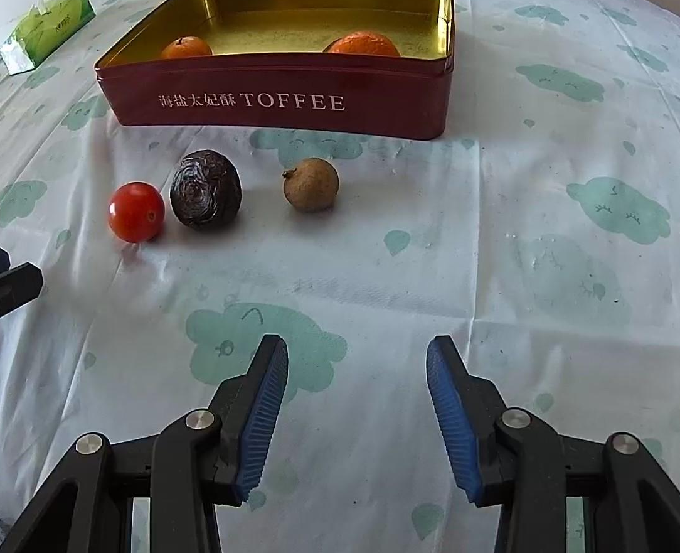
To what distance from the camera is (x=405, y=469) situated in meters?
0.127

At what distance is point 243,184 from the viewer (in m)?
0.197

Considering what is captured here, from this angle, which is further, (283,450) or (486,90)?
(486,90)

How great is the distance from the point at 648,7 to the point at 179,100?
2.143 feet

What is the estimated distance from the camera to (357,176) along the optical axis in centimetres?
19.2

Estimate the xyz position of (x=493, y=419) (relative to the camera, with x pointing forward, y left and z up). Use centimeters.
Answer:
(7.7, -3.4, -3.2)

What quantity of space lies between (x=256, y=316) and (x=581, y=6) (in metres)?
0.490

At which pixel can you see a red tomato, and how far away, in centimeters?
(136, 211), 16.7 centimeters

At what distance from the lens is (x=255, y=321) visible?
16.0cm

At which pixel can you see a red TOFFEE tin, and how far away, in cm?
(283, 110), 20.4 cm

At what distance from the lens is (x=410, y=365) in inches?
5.73

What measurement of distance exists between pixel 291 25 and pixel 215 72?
148mm

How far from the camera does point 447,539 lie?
0.112 meters

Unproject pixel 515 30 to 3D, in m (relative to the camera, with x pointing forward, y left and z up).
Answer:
(0.269, -0.158, 0.219)

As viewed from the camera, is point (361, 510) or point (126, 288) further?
point (126, 288)

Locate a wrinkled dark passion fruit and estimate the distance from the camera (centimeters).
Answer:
[205, 189], 16.8 centimeters

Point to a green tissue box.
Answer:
(48, 25)

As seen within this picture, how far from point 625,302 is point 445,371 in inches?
4.62

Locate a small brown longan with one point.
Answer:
(312, 183)

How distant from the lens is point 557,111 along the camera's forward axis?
0.211 meters

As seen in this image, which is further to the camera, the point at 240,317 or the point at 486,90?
the point at 486,90

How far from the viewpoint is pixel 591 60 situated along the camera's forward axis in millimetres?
246
